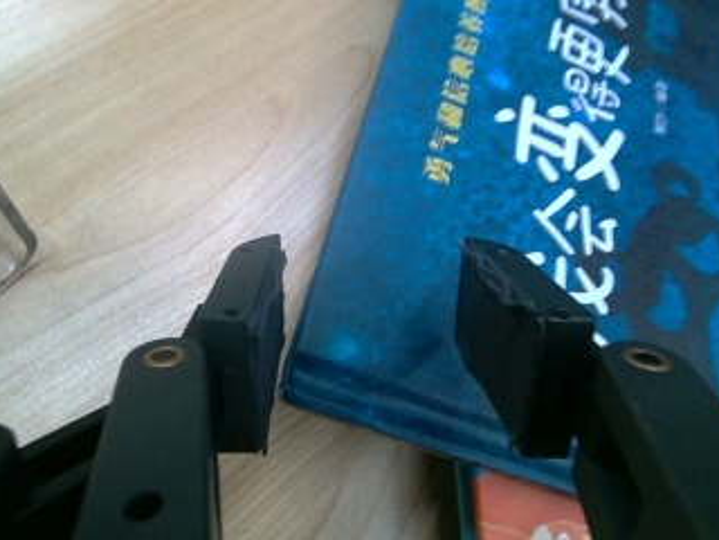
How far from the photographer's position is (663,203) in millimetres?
150

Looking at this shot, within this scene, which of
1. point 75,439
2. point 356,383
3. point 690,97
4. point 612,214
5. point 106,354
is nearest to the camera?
point 75,439

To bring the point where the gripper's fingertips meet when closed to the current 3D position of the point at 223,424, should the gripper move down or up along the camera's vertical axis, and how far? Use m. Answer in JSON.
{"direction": "down", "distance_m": 0.022}

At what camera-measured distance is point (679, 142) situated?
0.162 meters

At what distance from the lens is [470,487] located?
0.113 metres

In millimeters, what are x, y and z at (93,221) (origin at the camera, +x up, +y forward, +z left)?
(13, 126, 72)

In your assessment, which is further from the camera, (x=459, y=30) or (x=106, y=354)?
(x=459, y=30)

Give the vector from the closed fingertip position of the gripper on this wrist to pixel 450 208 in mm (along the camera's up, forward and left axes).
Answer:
(18, 14, -21)

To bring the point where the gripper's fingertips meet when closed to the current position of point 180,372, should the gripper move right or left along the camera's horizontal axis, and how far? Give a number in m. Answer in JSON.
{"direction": "left", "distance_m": 0.026}

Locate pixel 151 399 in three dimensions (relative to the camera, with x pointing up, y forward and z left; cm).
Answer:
(-1.6, 6.0, 2.6)

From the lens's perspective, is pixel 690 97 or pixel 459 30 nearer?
pixel 459 30

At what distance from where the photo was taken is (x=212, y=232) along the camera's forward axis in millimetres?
135

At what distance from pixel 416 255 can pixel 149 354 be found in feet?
0.194

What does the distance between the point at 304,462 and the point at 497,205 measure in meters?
0.083

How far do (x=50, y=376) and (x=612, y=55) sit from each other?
0.630 ft

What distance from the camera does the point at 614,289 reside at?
5.27 inches

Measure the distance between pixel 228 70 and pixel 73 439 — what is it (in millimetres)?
126

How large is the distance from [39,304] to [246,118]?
0.260ft

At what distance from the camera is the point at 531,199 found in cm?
13.5

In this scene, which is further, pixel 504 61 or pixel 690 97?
pixel 690 97

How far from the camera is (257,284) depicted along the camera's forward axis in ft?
0.263

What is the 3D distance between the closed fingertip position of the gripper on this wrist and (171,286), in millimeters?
54

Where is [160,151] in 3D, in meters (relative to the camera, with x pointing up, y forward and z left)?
(0.034, 0.138, 0.058)

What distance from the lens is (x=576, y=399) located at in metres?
0.075

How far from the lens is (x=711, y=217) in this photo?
154 mm

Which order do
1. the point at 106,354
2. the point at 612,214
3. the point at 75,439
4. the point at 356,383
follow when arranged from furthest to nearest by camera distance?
the point at 612,214 > the point at 106,354 > the point at 356,383 > the point at 75,439
